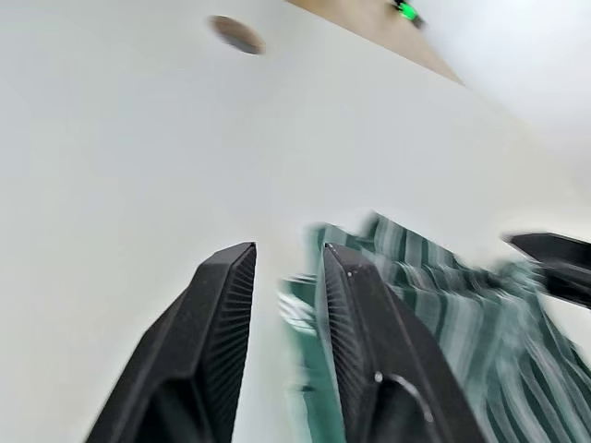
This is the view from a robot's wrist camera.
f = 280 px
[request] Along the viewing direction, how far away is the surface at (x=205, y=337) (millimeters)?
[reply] ~58 millimeters
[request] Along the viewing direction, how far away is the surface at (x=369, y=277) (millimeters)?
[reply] ~70 millimeters
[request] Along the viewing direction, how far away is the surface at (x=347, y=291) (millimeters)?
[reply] ~67 millimeters
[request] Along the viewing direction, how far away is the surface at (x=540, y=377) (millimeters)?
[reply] ~209 millimeters
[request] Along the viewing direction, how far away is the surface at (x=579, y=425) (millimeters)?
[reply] ~201 millimeters
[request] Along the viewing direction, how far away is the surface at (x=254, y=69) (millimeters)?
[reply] ~234 millimeters
